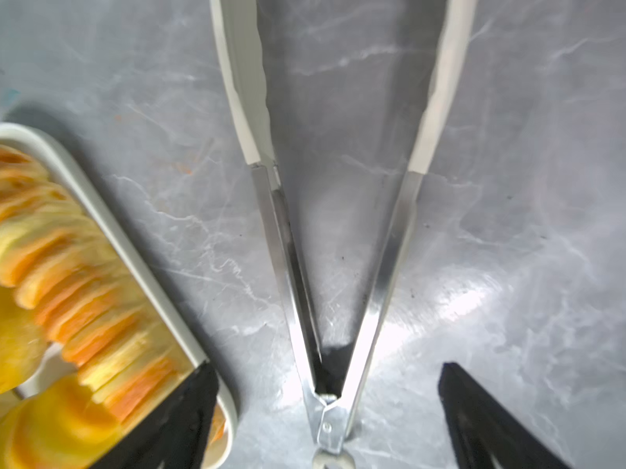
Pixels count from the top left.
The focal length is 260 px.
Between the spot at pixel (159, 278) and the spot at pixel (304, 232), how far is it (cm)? Best guess: 9.6 centimetres.
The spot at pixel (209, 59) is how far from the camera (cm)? About 12.9 centimetres from the camera.
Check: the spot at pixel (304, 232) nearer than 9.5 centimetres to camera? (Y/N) N
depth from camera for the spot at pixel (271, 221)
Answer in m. Depth: 0.117 metres.
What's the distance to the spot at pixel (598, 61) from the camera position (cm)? I'd estimate 9.5 centimetres.
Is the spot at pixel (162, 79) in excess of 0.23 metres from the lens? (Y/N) N
